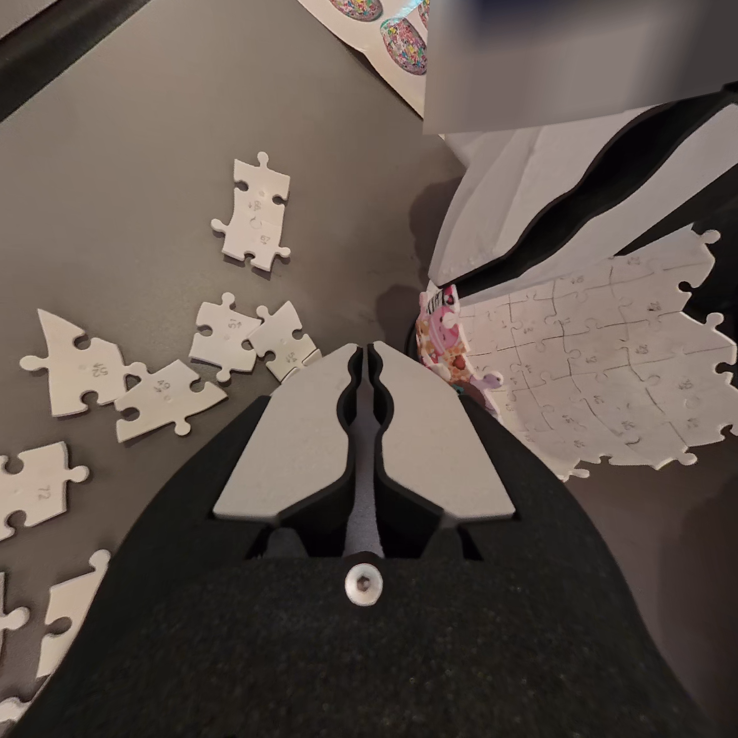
Please tell me the depth of the spot at (x=67, y=72) as seen from the camera.
Around 14.3 centimeters.
Estimate depth: the spot at (x=25, y=327).
Around 11.9 centimeters.
What's the depth to the spot at (x=256, y=121)?
Around 17.5 centimeters.
